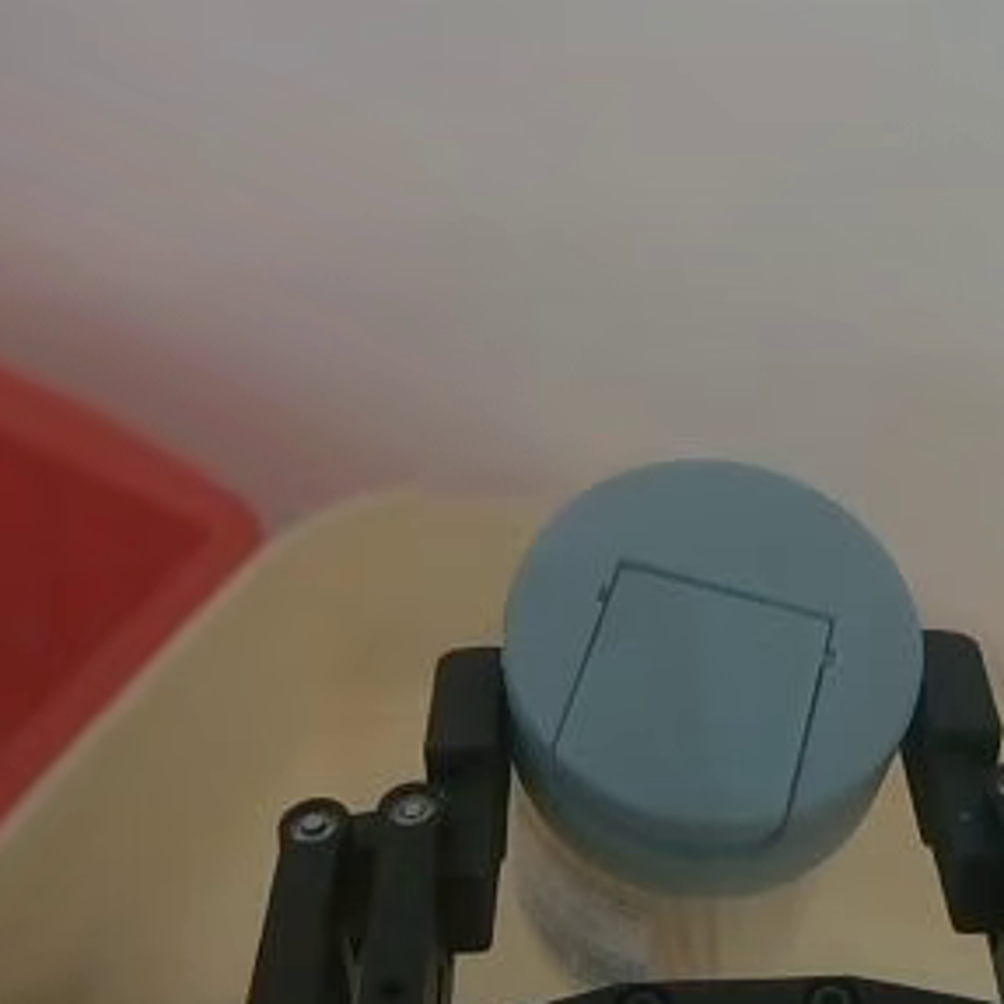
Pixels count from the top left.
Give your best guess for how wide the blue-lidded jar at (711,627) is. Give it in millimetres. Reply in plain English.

Around 45 millimetres across.

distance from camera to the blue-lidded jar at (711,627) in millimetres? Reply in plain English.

That's 160 millimetres.

